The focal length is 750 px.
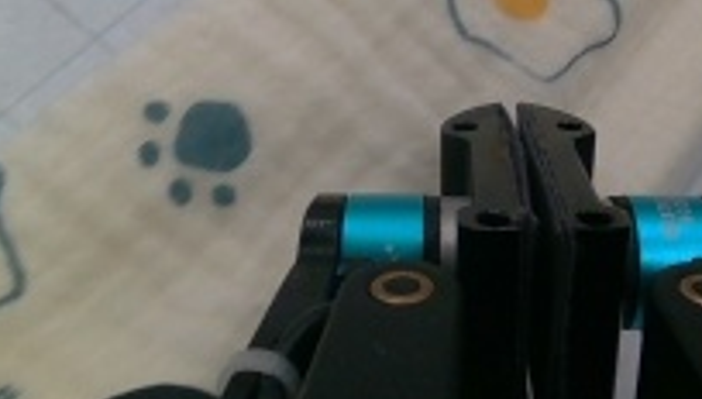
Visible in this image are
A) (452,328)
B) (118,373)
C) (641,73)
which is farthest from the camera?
(641,73)

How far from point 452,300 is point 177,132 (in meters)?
0.043

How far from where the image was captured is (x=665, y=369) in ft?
0.213

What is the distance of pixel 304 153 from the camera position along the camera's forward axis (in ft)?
0.311

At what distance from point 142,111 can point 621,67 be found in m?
0.067

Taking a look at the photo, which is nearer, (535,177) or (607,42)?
(535,177)

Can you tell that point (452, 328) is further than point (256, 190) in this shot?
No

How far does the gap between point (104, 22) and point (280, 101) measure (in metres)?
0.056

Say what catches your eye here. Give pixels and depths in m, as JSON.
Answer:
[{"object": "cloth", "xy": [366, 49], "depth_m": 0.097}]

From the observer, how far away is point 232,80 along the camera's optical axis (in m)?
0.094

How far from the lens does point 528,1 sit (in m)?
0.104

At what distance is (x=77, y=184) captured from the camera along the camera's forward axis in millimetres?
89

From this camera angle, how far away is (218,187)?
9.3 centimetres

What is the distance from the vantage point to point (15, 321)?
0.085 metres

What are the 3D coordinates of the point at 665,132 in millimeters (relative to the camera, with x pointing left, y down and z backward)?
(-45, -9, -102)

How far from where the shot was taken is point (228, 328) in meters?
0.090

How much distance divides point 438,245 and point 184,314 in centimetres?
3.1

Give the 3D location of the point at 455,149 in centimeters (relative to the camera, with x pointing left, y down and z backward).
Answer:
(-1.3, -0.6, -9.0)
